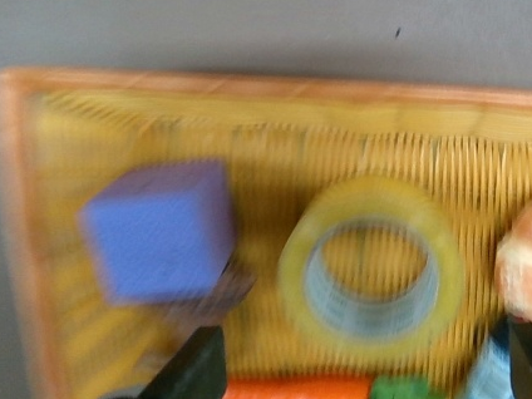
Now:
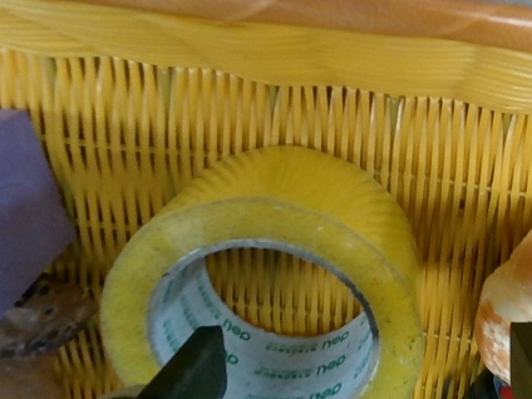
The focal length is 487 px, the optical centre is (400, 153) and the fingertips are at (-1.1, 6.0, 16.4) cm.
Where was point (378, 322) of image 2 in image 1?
[437, 264]
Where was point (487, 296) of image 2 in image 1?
[501, 252]
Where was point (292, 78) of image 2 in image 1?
[376, 129]
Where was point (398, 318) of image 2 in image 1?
[449, 261]
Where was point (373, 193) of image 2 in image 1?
[426, 196]
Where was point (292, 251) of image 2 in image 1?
[385, 227]
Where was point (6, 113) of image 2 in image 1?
[211, 162]
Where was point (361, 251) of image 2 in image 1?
[427, 223]
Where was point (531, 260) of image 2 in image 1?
[524, 226]
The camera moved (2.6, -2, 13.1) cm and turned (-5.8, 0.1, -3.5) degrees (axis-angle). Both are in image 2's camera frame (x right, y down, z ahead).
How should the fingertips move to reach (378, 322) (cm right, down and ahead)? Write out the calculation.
In image 1: (437, 264)
Lens distortion: small
Without the rotation = (437, 264) rotated by (5.8, -0.1, 3.5) degrees = (430, 215)
Disparity in y = 215 - 322 = -107 px
Pixels from centre = 215 - 153 = 62 px
Depth = (focal length · move down - pixels from centre · move ahead) / disparity = (487 · (-2) - 62 · 13.1) / (-107) = (-974 - 812.2) / (-107) = -1786.2 / (-107) = 16.7 cm
Right of the camera = (x - centre x) · depth / focal length = (378 - 400) · 16.7 / 487 = -0.8 cm
Down from the camera = (y - centre y) · depth / focal length = (322 - 153) · 16.7 / 487 = 5.8 cm
From the fingertips = (right, down, depth) - fingertips = (-0.8, 5.8, 16.7) - (-1.1, 6.0, 16.4) = (0.3, -0.2, 0.3) cm
Between the fingers? yes
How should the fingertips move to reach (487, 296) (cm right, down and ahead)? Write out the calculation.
In image 1: (501, 252)
Lens distortion: small
Without the rotation = (501, 252) rotated by (5.8, -0.1, 3.5) degrees = (494, 207)
Disparity in y = 207 - 296 = -89 px
Pixels from centre = 207 - 153 = 54 px
Depth = (focal length · move down - pixels from centre · move ahead) / disparity = (487 · (-2) - 54 · 13.1) / (-89) = (-974 - 707.4) / (-89) = -1681.4 / (-89) = 18.9 cm
Right of the camera = (x - centre x) · depth / focal length = (487 - 400) · 18.9 / 487 = 3.4 cm
Down from the camera = (y - centre y) · depth / focal length = (296 - 153) · 18.9 / 487 = 5.5 cm
From the fingertips = (right, down, depth) - fingertips = (3.4, 5.5, 18.9) - (-1.1, 6.0, 16.4) = (4.5, -0.5, 2.5) cm
Between the fingers? no
